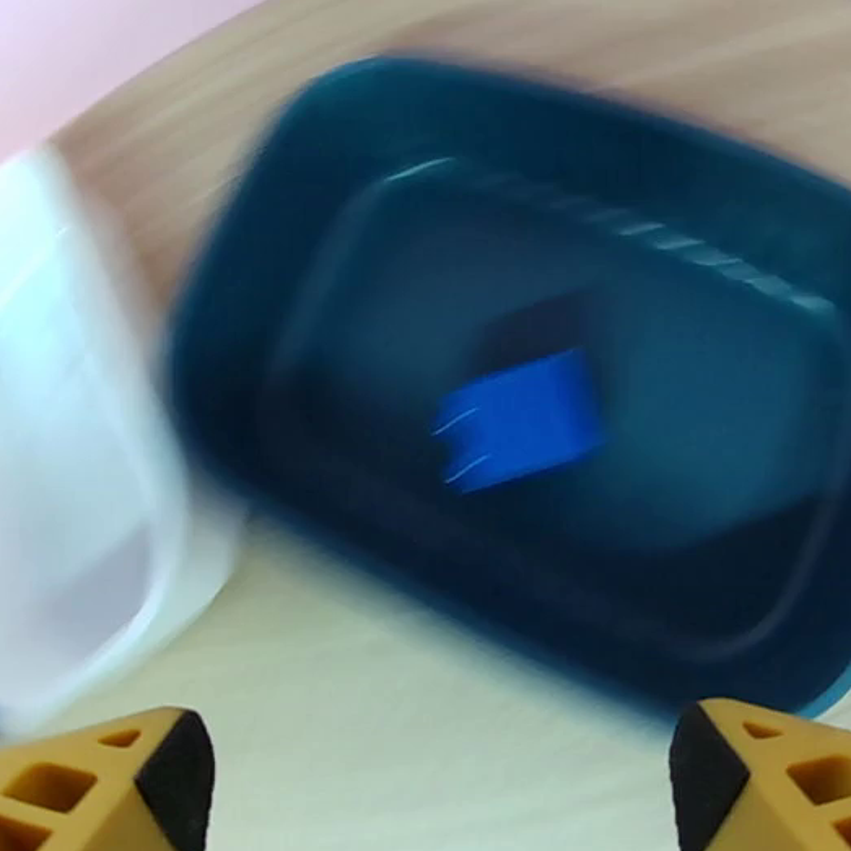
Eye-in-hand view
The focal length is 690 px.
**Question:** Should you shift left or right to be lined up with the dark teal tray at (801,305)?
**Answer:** right

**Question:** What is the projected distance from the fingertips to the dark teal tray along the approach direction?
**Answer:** 15.6 centimeters

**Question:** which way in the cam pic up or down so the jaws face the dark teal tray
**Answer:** up

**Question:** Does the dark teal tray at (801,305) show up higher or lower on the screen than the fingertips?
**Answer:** higher

